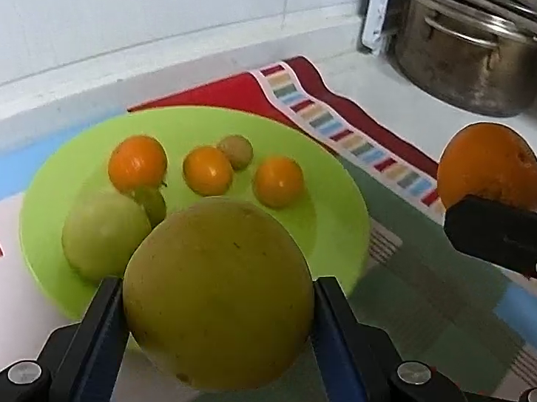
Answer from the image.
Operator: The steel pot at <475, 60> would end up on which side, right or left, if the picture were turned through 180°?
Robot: Left
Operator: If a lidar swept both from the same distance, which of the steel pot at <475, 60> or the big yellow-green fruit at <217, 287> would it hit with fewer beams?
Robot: The big yellow-green fruit
